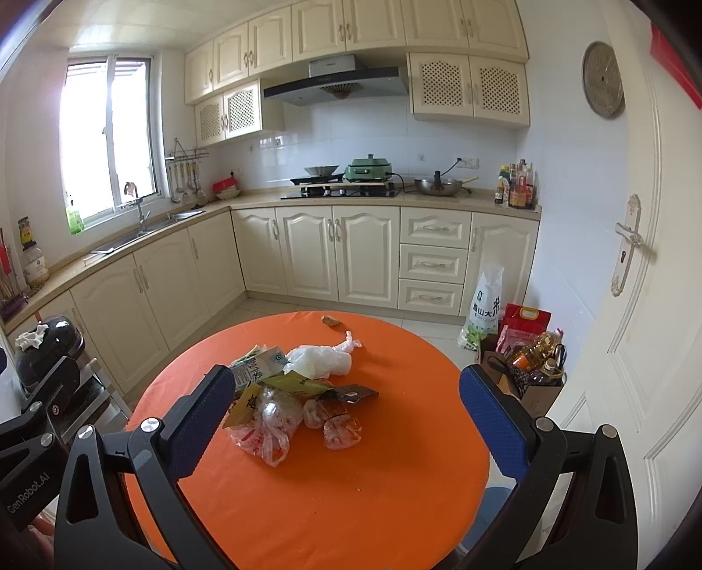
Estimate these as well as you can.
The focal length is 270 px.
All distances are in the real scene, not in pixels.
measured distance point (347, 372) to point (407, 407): 0.4 feet.
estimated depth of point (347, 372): 1.4 feet.
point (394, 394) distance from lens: 1.3 feet.
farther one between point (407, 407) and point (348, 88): Point (348, 88).
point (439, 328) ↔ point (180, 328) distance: 5.6 feet.
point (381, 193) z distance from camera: 5.3 feet.
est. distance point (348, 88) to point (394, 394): 6.0 feet.
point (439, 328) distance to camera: 5.5 feet.
